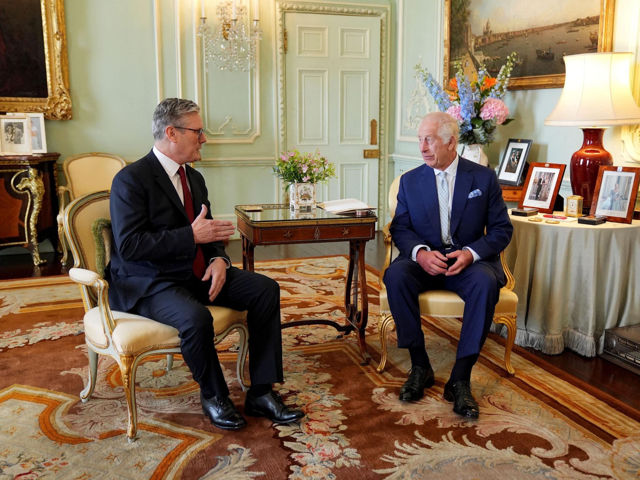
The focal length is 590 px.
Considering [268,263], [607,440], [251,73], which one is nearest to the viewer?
[607,440]

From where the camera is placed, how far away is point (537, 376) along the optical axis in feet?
9.51

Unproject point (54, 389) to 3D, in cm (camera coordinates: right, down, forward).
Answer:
(-123, 70, 276)

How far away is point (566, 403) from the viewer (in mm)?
2598

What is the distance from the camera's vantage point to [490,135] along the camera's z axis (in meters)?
4.21

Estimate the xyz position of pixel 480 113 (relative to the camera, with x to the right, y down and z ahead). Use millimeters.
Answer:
(1123, -888, 4160)

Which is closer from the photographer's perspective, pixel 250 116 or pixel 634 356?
pixel 634 356

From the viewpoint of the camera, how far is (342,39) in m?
6.33

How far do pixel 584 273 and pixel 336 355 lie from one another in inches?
54.6

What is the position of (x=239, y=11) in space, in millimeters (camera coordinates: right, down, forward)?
(-798, -2255, 5862)

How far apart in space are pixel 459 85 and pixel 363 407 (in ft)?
8.21

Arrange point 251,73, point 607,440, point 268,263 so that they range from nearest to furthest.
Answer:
point 607,440, point 268,263, point 251,73

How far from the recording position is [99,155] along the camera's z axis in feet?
18.4

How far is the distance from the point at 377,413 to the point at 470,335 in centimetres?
54

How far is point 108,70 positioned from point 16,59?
79cm

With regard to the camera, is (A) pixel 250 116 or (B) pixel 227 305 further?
(A) pixel 250 116

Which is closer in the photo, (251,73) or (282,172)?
(282,172)

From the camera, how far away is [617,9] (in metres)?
3.53

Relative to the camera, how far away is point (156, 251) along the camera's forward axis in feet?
7.79

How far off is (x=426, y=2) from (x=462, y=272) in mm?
3800

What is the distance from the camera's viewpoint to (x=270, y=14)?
6.07 metres

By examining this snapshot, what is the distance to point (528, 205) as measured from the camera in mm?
3619

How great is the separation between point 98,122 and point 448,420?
4647mm
